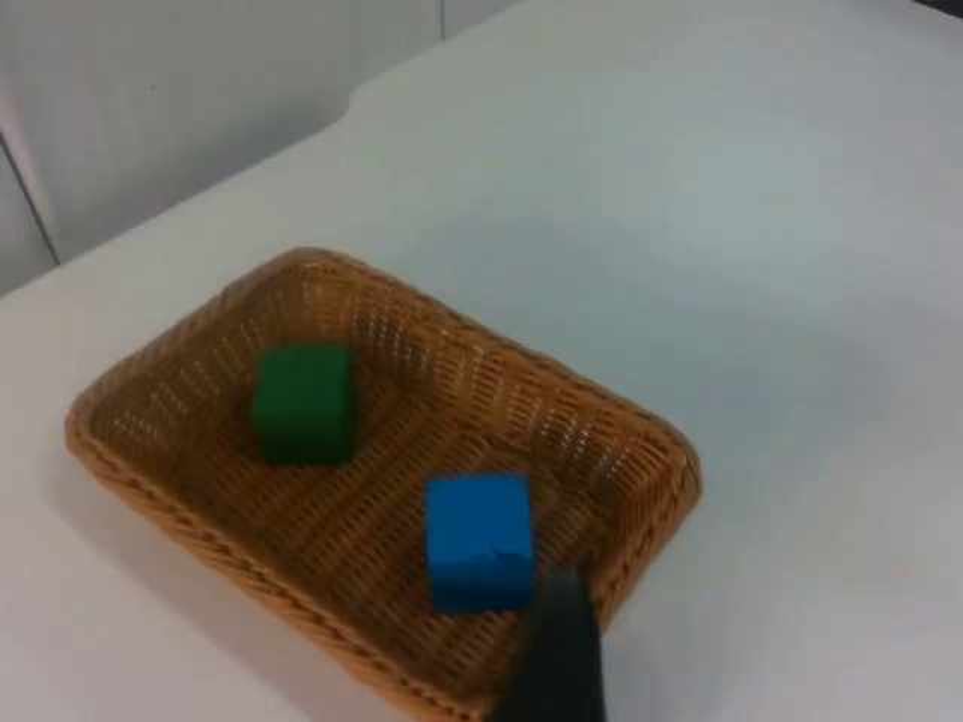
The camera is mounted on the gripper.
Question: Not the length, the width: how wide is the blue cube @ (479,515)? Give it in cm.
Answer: 4.8

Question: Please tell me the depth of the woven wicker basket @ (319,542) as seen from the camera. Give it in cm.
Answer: 48.9

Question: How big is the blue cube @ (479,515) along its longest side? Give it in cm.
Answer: 6.8

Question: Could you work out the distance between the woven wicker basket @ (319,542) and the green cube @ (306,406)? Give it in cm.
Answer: 7.2

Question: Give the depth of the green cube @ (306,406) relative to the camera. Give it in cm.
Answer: 48.4

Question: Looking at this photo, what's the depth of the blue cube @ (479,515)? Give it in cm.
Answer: 43.8

